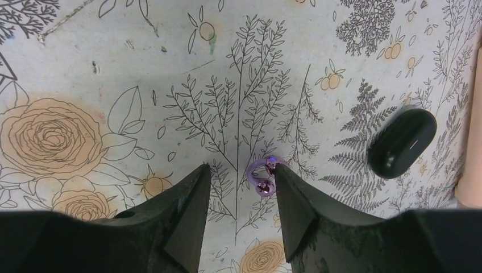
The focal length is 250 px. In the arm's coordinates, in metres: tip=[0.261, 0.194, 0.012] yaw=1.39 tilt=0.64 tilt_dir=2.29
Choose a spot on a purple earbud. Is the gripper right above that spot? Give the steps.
Purple earbud: at (263, 184)
Where the gripper would land: (235, 162)
Gap right in the picture ≈ 0.019 m
Gap up in the picture ≈ -0.021 m
Picture right, in the arm's axes = (cos(yaw), sin(yaw)) = (cos(1.39), sin(1.39)) = (0.180, 0.984)
Picture up, in the arm's axes = (-sin(yaw), cos(yaw)) = (-0.984, 0.180)
Move = gap right × picture right + gap up × picture up = 0.019 × (0.180, 0.984) + (-0.021) × (-0.984, 0.180) = (0.024, 0.015) m
Target = tip + move = (0.261, 0.194) + (0.024, 0.015) = (0.285, 0.209) m
Distance to move = √(0.024² + 0.015²) = 0.028 m
Lined up (within 0.02 m)? 0.028 ≥ 0.02, so no
